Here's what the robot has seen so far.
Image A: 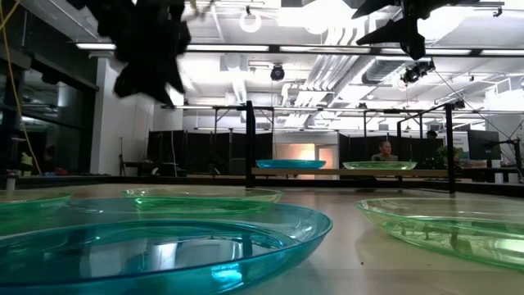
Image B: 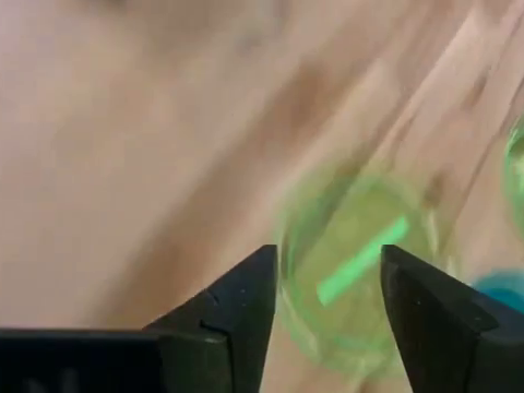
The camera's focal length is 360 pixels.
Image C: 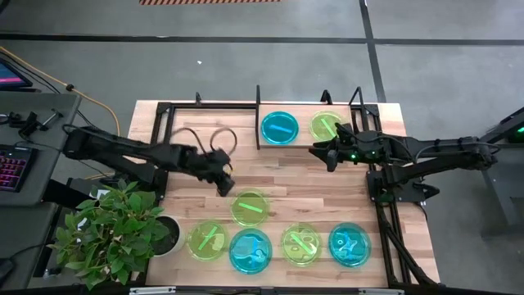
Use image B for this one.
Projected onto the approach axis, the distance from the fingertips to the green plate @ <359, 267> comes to 5.2 in.
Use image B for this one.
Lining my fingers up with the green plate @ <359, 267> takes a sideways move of 1.3 in right.
